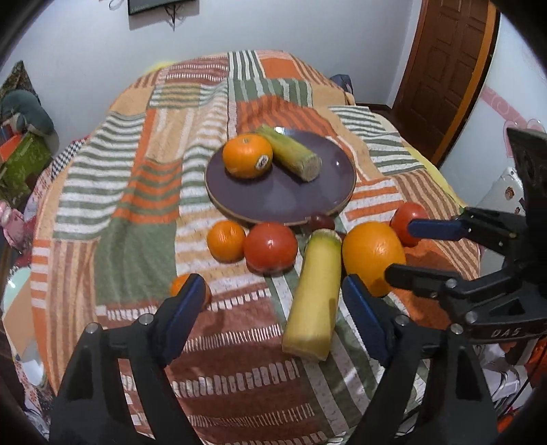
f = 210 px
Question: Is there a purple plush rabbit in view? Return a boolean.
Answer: false

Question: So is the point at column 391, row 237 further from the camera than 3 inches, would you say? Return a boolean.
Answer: true

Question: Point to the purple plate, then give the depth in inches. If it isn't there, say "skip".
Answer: column 284, row 202, 9.6 inches

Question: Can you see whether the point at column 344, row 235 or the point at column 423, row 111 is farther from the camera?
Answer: That would be the point at column 423, row 111.

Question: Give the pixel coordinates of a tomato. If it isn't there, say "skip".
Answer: column 270, row 248

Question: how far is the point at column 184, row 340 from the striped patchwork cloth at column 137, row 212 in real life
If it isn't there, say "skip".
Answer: roughly 8.0 inches

